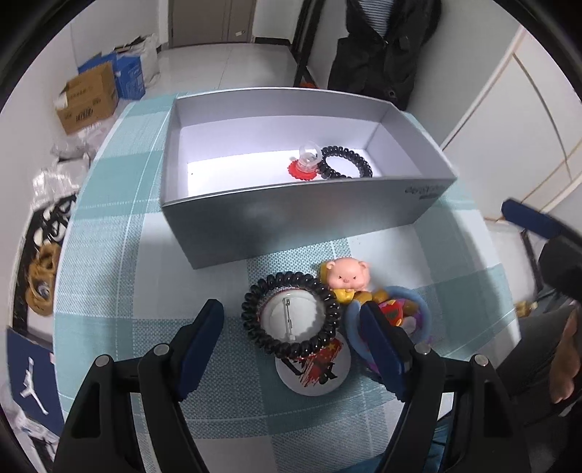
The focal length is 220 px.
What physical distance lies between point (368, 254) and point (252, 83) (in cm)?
134.7

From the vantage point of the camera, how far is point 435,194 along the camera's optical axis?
0.446 feet

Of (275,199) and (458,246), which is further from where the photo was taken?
(458,246)

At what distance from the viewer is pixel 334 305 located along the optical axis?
4.70 inches

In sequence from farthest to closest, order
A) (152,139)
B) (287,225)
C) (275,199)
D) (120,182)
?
(152,139)
(120,182)
(287,225)
(275,199)

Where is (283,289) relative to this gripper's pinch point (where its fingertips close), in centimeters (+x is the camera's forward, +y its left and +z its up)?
(0.1, 0.4, 1.0)

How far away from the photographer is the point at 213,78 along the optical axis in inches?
40.70

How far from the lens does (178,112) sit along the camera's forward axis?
116mm

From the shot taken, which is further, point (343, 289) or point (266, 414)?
point (343, 289)

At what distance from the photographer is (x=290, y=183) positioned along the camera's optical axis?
3.43 inches

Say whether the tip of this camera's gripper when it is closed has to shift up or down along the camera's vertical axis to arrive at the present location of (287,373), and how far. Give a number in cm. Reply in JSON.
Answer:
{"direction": "down", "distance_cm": 3.2}

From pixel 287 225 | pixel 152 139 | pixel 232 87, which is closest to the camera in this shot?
pixel 287 225

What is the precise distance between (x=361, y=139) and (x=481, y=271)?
189 mm

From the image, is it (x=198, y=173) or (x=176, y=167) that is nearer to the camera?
(x=176, y=167)

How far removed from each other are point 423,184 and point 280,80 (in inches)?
55.78

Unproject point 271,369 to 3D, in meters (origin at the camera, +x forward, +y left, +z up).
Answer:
(0.111, 0.010, -0.067)

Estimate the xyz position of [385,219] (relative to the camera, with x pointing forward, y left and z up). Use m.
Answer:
(0.149, -0.067, 0.020)

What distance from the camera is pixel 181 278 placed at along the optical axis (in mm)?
124

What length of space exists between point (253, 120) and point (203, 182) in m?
0.061

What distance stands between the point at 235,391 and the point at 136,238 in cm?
11.6

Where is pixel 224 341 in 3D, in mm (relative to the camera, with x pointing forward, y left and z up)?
(113, 37, -52)

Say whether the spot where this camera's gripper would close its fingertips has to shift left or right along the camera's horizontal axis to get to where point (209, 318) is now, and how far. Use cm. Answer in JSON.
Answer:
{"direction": "left", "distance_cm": 3.6}

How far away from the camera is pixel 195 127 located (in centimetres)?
13.6

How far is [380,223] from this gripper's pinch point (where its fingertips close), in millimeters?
88

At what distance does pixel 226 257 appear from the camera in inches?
4.97

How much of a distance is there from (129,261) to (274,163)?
134mm

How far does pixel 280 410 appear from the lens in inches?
3.95
